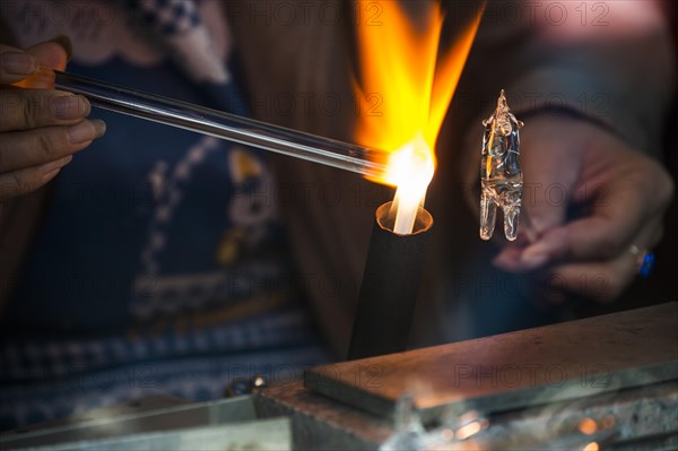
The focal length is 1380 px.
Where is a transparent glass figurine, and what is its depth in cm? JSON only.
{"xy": [501, 171], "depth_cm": 61.1}
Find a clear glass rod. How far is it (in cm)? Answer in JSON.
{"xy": [226, 124], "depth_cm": 59.8}
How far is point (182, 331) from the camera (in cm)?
84.7
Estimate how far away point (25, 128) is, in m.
0.659
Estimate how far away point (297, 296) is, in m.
0.889
